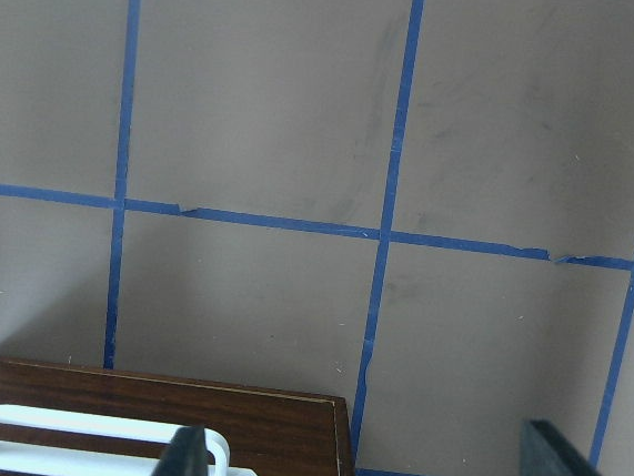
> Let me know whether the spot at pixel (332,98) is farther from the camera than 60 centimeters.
nope
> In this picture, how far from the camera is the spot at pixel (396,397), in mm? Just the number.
498
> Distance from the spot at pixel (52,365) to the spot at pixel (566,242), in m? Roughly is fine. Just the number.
0.50
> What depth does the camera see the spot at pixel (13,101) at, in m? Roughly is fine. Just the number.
0.47
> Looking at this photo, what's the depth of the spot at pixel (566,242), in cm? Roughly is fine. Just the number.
47
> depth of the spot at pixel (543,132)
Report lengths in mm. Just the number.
460
